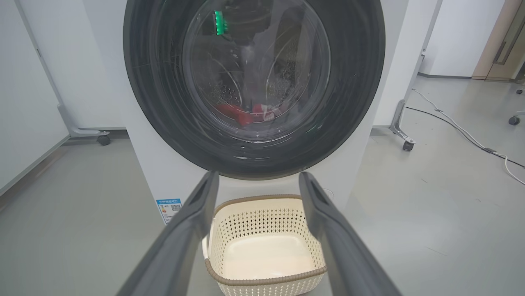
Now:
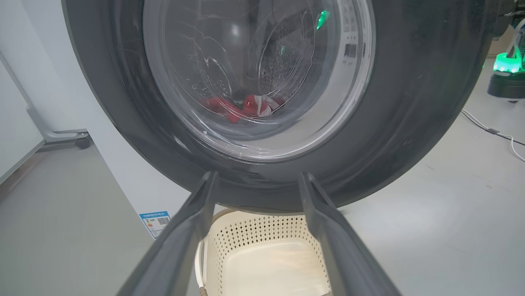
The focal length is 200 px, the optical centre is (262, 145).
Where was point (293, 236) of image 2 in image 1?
[289, 231]
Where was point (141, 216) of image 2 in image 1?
[157, 202]
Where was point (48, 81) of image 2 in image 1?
[80, 82]
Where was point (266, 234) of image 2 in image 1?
[265, 227]
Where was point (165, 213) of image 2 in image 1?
[178, 200]
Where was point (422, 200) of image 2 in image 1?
[412, 208]
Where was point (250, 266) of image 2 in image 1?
[249, 253]
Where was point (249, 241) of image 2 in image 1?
[249, 232]
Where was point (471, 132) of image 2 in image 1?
[467, 150]
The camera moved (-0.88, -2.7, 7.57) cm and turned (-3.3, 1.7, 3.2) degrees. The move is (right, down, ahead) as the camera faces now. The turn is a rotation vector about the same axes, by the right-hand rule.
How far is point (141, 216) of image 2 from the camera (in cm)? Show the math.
Match in image 1: (157, 202)
Lens distortion: small
With the camera's turn undone = (157, 202) rotated by (3.3, -1.7, -3.2) degrees = (154, 196)
Shift in y = 196 - 216 = -20 px
Pixels from centre = 196 - 145 = 51 px
Depth = (focal length * move down - pixels from centre * move ahead) / shift = (200 * (-2.7) - 51 * 7.57) / (-20) = (-540 - 386.07) / (-20) = -926.07 / (-20) = 46.3 cm
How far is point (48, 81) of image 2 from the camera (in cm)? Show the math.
Match in image 1: (80, 82)
Lens distortion: too large to triangulate
Depth by eye ~ 72.2 cm
